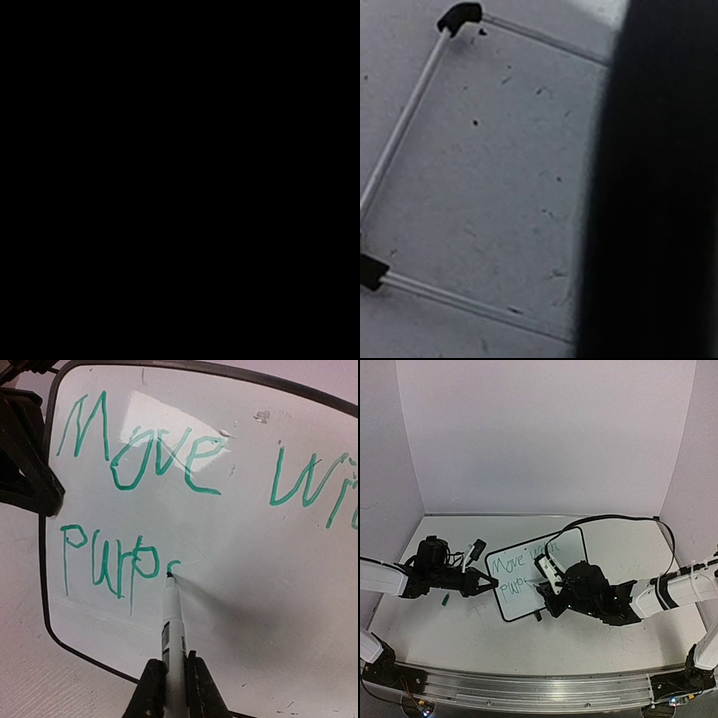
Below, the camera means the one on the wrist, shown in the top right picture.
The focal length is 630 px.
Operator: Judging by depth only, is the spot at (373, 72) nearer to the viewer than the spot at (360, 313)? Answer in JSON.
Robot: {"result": false}
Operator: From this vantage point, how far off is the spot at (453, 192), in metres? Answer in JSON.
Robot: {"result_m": 0.265}
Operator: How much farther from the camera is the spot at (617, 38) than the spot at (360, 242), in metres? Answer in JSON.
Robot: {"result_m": 0.134}
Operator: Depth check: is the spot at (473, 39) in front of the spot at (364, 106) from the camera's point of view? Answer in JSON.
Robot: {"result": false}
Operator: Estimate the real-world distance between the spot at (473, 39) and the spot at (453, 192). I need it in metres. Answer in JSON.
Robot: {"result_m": 0.096}
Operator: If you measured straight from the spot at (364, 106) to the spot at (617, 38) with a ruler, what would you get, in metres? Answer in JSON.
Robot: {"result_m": 0.163}
